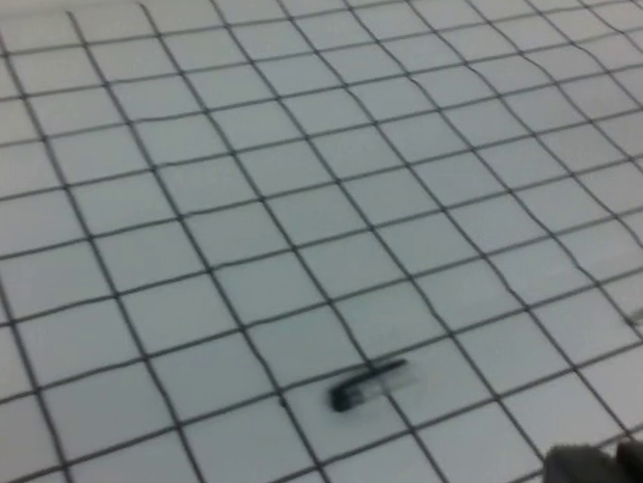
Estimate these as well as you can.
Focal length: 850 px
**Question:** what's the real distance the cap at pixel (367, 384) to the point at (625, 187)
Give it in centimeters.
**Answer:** 26.8

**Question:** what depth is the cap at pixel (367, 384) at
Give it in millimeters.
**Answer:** 412

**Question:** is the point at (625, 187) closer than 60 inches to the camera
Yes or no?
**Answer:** Yes

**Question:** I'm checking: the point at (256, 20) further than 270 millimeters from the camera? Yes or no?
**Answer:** Yes

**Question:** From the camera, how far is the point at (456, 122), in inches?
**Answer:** 23.2

